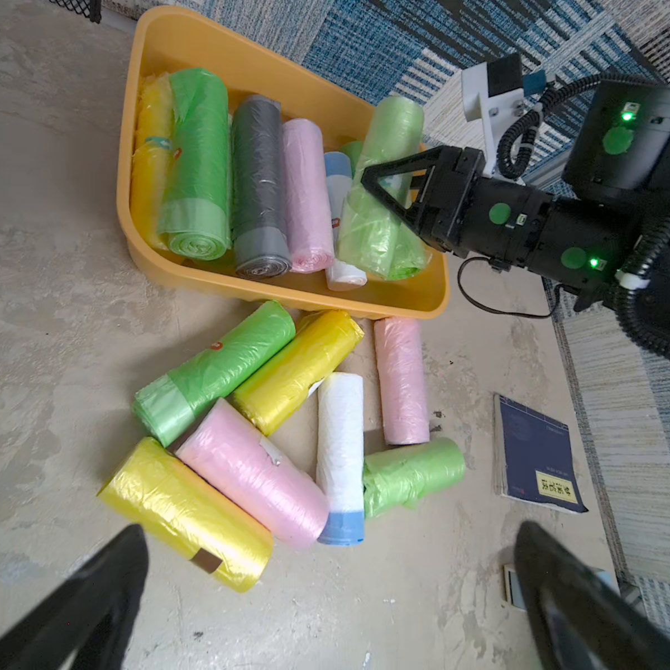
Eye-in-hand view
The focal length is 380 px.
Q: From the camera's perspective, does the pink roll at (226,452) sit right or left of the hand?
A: Left
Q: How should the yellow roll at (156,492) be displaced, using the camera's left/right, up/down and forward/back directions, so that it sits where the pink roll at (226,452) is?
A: Right: 0.041 m, up: 0.017 m, forward: 0.027 m
